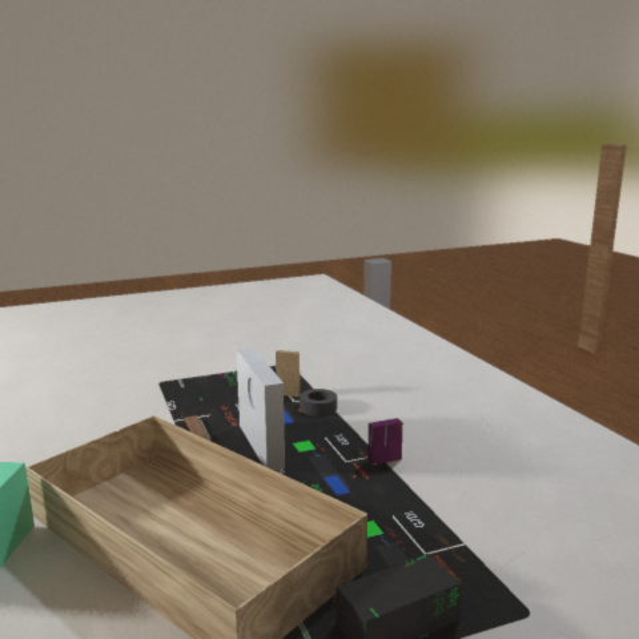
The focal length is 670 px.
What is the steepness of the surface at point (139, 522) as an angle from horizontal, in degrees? 0
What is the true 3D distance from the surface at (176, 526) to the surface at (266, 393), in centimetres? 17.2
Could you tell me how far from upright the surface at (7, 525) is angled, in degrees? 0
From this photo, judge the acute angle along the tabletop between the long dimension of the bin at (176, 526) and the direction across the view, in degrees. 40
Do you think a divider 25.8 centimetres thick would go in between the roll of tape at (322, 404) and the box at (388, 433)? No
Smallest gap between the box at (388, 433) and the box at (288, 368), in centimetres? 20.7
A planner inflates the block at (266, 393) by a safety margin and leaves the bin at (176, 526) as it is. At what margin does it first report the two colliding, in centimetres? 6.3
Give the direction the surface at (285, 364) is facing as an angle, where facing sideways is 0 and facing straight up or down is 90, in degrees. 0
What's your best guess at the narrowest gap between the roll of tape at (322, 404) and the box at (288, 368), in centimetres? 2.2
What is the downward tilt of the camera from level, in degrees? 17
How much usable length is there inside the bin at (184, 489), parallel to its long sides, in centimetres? 31.2
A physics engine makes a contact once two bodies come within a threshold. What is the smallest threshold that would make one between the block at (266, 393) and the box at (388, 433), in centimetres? 10.0
